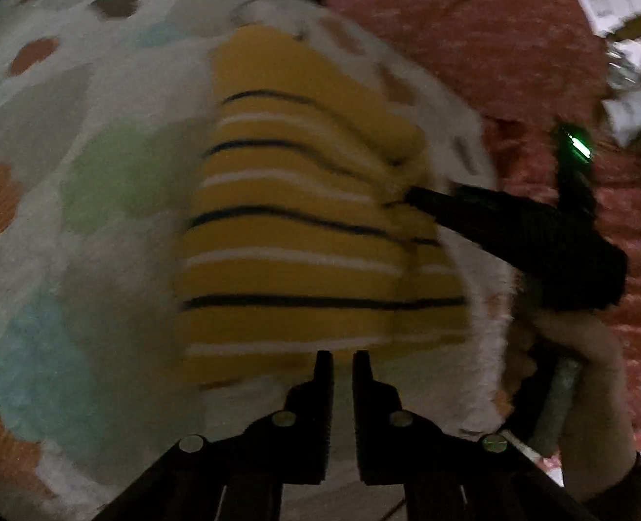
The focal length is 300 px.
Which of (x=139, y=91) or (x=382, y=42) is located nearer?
(x=139, y=91)

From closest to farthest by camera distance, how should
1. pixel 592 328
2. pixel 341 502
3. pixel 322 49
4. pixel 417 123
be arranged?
pixel 592 328, pixel 341 502, pixel 322 49, pixel 417 123

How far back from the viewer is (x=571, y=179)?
0.414 feet

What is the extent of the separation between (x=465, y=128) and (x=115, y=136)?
56.5cm

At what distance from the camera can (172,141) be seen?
187mm

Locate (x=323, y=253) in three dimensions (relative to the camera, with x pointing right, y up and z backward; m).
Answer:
(0.002, 0.004, -0.177)

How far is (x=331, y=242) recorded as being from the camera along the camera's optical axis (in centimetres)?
18.1

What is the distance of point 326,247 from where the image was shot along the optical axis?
7.03 inches

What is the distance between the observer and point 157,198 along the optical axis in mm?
172

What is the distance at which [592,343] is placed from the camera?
0.365 feet

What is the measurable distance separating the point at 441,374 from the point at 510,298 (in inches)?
9.50

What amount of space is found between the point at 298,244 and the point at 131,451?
161mm

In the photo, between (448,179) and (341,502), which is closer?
(341,502)

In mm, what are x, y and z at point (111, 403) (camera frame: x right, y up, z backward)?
(-121, -77, -123)

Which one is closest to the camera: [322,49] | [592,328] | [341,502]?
[592,328]

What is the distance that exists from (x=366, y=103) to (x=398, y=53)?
0.34 meters

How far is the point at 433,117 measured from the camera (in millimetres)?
423

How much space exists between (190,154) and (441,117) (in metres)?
0.42

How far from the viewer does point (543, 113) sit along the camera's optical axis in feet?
1.53

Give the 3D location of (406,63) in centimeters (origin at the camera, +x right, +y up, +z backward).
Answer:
(14.7, 36.4, -44.2)

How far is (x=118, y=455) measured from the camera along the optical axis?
0.11 metres

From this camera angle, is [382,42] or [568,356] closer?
[568,356]
